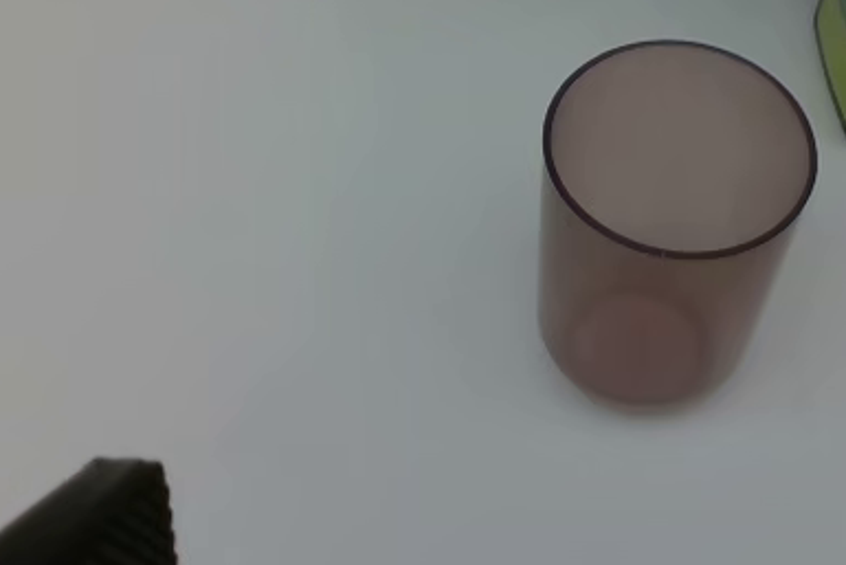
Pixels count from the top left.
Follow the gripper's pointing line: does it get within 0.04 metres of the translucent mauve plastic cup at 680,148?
nope
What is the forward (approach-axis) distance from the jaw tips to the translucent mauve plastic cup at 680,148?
about 0.25 metres
